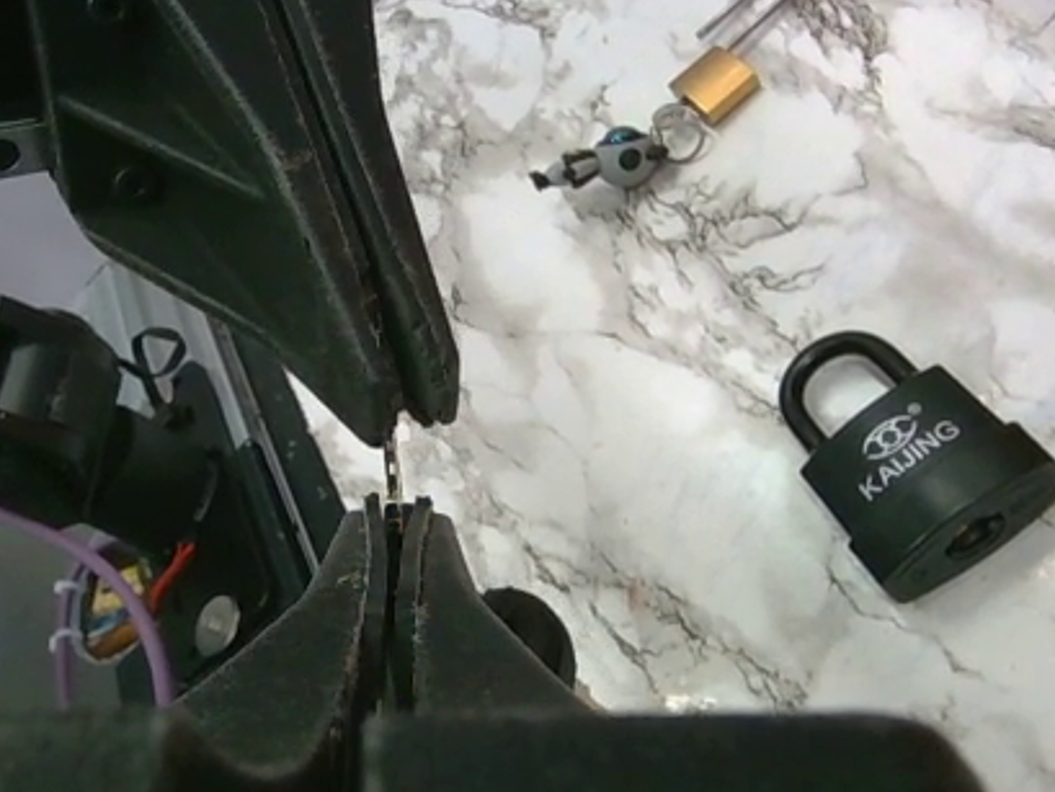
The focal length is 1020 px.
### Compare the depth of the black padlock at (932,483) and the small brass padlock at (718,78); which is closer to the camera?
black padlock

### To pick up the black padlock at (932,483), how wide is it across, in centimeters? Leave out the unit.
5.1

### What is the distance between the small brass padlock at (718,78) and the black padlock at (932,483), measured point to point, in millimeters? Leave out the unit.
216

